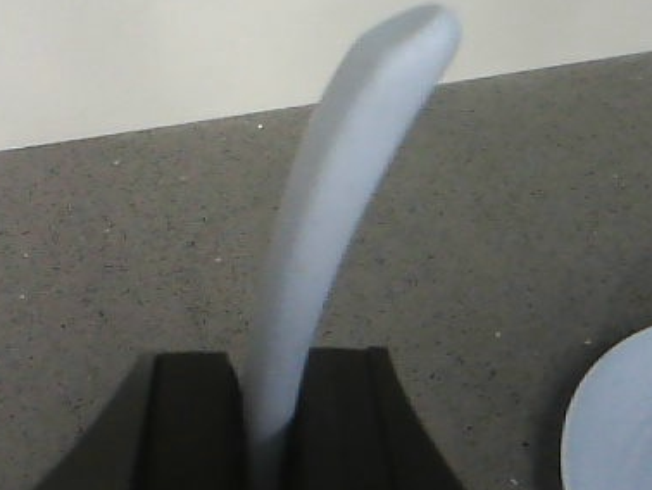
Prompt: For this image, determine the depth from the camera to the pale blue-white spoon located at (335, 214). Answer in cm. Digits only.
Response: 8.7

